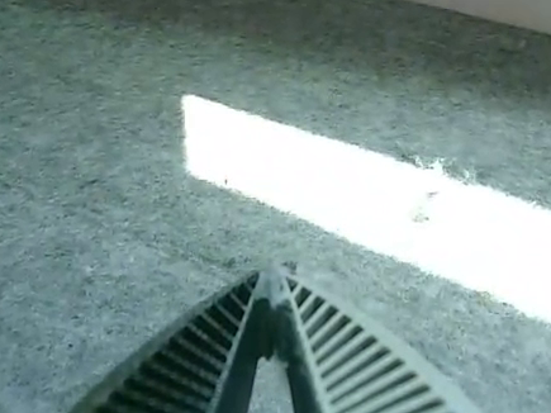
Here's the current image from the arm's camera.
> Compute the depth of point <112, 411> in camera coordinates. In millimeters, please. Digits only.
82
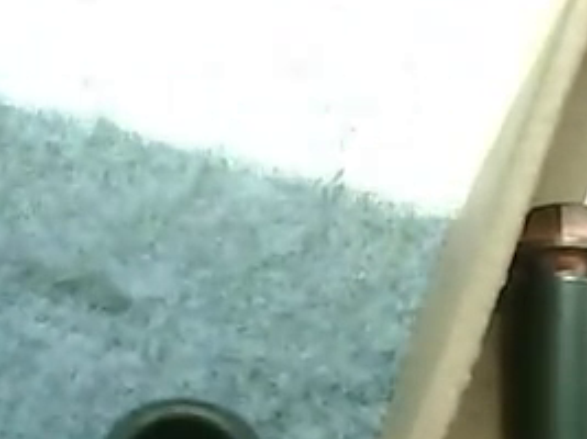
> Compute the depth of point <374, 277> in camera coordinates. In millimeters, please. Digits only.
196
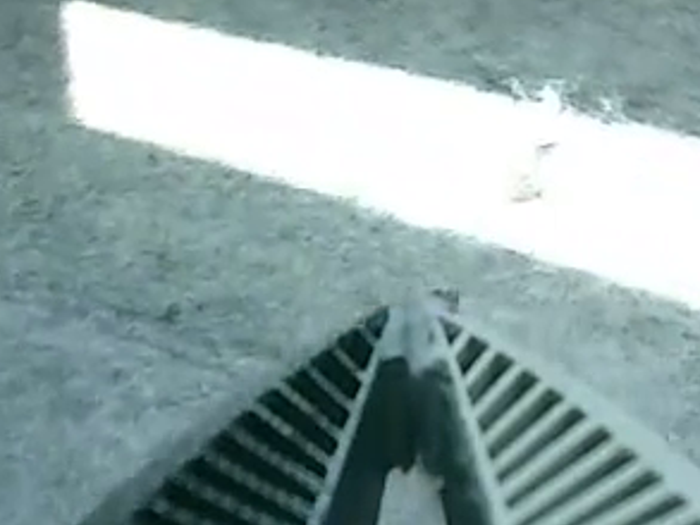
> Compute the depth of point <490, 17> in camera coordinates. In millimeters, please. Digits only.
332
